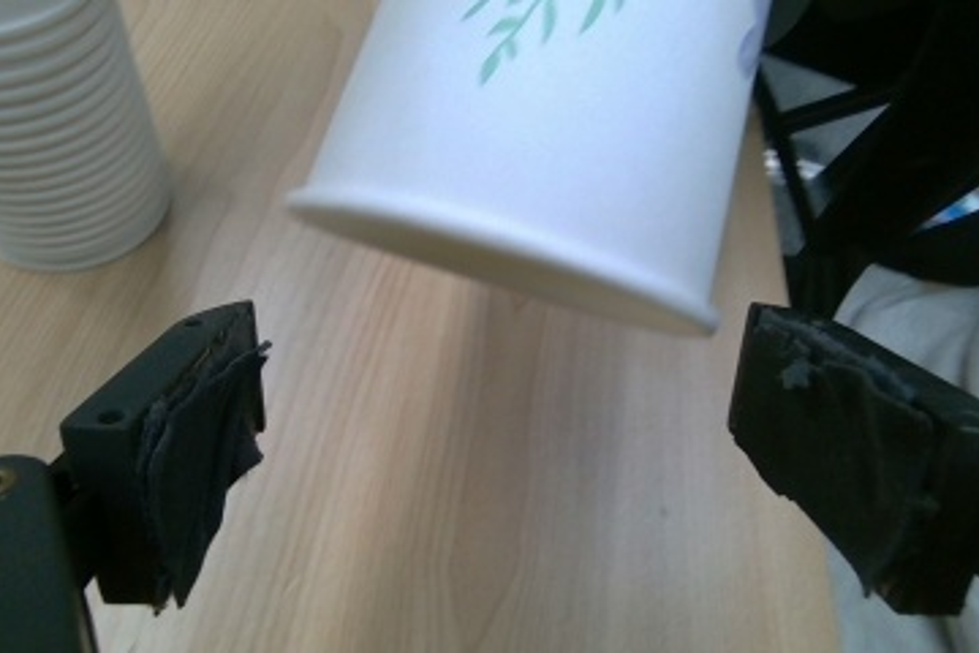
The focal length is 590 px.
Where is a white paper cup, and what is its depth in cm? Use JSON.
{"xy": [523, 164], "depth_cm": 6.8}
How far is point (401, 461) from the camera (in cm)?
20.2
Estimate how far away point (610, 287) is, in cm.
6.9
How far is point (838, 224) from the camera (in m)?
0.38
